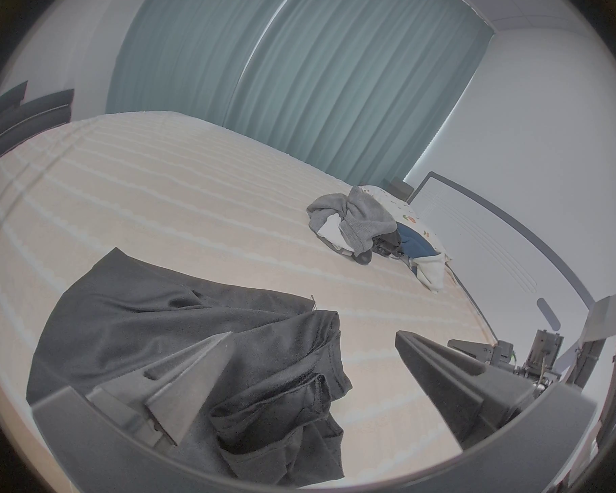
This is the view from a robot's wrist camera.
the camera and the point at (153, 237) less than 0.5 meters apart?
yes
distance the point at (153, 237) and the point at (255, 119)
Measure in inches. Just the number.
58.2
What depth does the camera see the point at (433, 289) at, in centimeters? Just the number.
50.5
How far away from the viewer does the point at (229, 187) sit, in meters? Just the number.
0.415
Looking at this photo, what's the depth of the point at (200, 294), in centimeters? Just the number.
17.3
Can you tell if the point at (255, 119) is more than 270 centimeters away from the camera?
no
